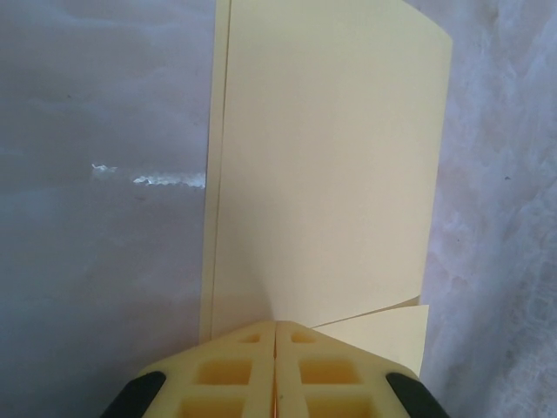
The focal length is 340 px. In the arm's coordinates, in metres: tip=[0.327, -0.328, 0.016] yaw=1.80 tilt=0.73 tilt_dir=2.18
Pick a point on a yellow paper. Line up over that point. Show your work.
Yellow paper: pixel (392, 334)
Going straight down, the gripper lands at: (271, 334)
Error right in the image ≈ 0.059 m
Error up in the image ≈ -0.022 m
Image right, in the arm's axes = (cos(yaw), sin(yaw)) = (cos(1.80), sin(1.80)) = (-0.227, 0.974)
Image up, in the arm's axes = (-sin(yaw), cos(yaw)) = (-0.974, -0.227)
Move = error right · image right + error up · image up = 0.059 · (-0.227, 0.974) + (-0.022) · (-0.974, -0.227) = (0.008, 0.062) m
New position = tip + move = (0.327, -0.328) + (0.008, 0.062) = (0.335, -0.266) m
Length of the move = √(0.008² + 0.062²) = 0.063 m
Already lined up (within 0.02 m)? 0.063 ≥ 0.02, so no
